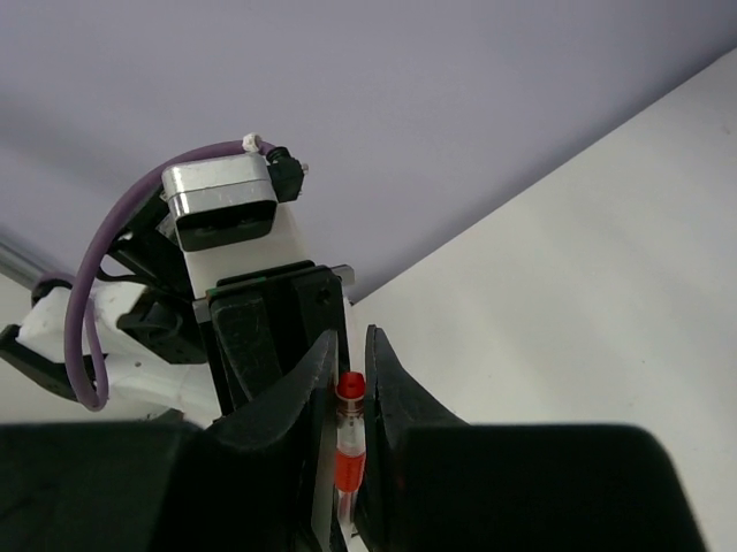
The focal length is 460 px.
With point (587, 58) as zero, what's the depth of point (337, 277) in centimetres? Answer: -39.0
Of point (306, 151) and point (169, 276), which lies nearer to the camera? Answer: point (169, 276)
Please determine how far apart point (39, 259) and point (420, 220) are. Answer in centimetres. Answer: 55.9
